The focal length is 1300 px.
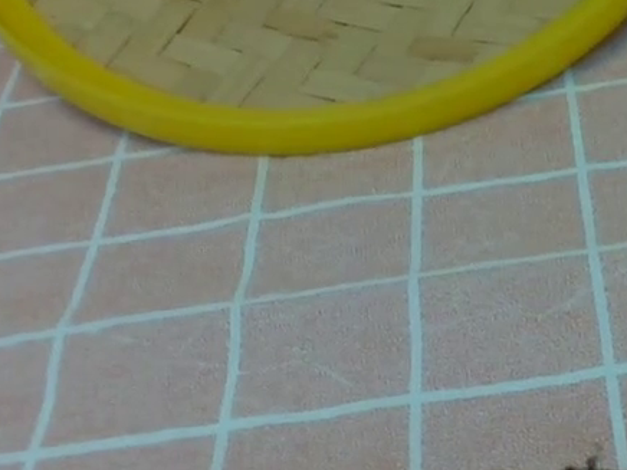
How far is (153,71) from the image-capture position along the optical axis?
0.420m

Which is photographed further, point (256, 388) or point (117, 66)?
point (117, 66)

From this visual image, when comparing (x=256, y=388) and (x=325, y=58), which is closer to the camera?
(x=256, y=388)

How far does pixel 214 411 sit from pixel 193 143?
0.109m

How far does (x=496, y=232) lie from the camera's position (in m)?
0.349

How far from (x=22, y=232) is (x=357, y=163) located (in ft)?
0.328

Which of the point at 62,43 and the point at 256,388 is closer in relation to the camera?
the point at 256,388

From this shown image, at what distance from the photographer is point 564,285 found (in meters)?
0.327

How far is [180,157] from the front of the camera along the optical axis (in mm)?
411

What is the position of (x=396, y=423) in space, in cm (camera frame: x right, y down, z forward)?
(1.9, 4.5, 30.9)

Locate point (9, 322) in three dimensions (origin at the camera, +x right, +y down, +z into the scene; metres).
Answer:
(-0.081, 0.024, 0.372)

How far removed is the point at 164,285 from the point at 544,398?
0.118m

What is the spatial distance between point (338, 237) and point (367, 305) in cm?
2.9

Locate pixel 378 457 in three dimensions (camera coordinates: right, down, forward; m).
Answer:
(0.015, 0.052, 0.303)

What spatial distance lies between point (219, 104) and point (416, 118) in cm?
6.3

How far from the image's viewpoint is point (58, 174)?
41.9 cm

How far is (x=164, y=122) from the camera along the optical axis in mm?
408

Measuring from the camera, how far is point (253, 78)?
415 millimetres

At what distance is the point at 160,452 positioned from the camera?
32.2cm

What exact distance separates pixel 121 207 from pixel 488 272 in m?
0.120

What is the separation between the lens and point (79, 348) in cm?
35.7
